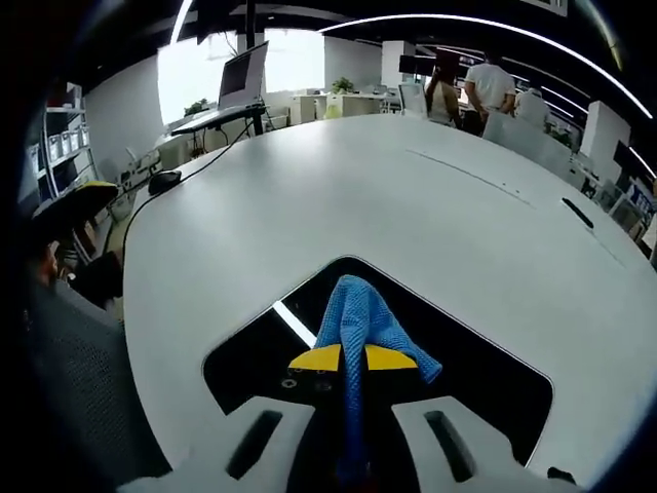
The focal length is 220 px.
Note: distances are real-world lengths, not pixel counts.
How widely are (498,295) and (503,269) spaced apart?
0.039 m

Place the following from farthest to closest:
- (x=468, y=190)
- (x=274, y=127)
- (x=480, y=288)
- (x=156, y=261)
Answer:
(x=274, y=127)
(x=468, y=190)
(x=156, y=261)
(x=480, y=288)

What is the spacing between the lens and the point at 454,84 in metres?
1.425

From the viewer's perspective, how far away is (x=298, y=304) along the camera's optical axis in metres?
0.151

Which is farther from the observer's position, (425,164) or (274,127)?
(274,127)

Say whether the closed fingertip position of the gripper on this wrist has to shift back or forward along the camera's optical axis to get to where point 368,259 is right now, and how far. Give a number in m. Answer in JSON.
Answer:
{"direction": "forward", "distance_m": 0.061}

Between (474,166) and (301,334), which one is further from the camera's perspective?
(474,166)

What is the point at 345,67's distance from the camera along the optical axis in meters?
4.153

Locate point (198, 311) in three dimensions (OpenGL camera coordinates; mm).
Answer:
(-118, -52, -146)

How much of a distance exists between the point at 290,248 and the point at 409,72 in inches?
162.47

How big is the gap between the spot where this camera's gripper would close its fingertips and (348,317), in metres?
0.019

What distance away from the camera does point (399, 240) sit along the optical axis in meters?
0.206

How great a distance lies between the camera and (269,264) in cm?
18.5

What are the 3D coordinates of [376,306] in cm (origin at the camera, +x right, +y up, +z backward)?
(2.3, -3.6, -13.1)

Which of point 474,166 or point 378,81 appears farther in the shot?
point 378,81

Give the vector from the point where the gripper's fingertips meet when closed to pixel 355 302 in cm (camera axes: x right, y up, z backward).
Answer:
(-0.2, 2.3, -0.1)

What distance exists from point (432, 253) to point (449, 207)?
10.1cm

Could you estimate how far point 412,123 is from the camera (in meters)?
0.747

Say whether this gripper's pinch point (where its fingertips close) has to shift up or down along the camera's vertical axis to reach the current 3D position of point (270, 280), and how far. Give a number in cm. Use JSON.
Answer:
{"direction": "up", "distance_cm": 2.9}

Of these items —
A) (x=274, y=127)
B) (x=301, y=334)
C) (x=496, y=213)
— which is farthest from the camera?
(x=274, y=127)

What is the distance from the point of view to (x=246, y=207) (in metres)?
0.258

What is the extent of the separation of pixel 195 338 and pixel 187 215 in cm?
21.0

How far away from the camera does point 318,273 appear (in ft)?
0.568

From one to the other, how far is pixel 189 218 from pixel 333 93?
13.130ft

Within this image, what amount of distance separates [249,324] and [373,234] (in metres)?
0.141

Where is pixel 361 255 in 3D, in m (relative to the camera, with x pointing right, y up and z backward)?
(0.019, -0.005, -0.192)

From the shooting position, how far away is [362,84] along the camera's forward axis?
15.348 ft
